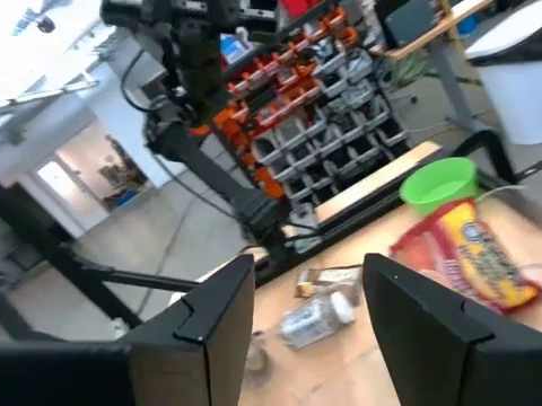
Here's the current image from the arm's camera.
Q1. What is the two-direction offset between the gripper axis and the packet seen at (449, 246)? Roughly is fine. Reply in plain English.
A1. To center the packet seen at (449, 246) on the tool axis, the gripper moves 0.18 m to the right and 0.12 m down.

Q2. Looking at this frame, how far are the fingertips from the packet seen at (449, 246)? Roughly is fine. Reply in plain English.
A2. The fingertips are 0.33 m from the packet seen at (449, 246).

